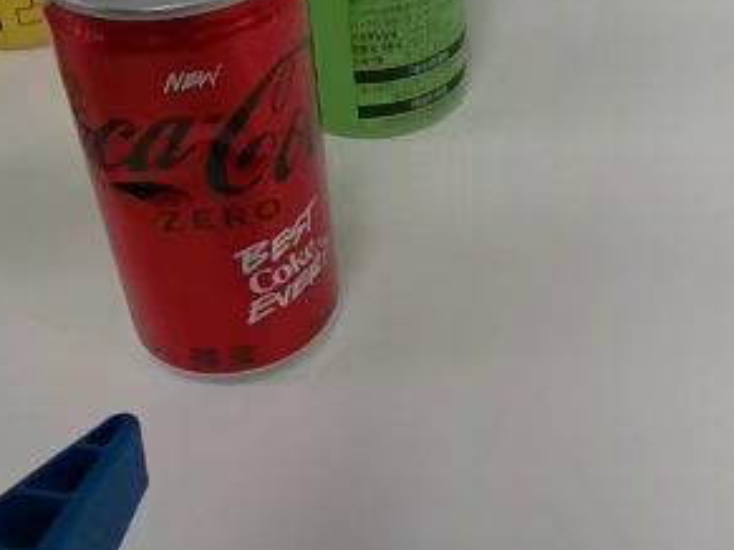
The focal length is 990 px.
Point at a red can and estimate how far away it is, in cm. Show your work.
Pixel: (185, 69)
Edge pixels: (90, 165), (317, 106)
Apparent span = √((317 - 90)² + (165 - 106)²) = 235 px
Actual span ≈ 4.9 cm
Depth = focal length · actual span / apparent span = 990 · 4.9 / 235 = 20.6 cm
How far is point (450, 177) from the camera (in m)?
0.311
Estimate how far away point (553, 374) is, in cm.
24.7
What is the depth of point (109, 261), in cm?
27.7
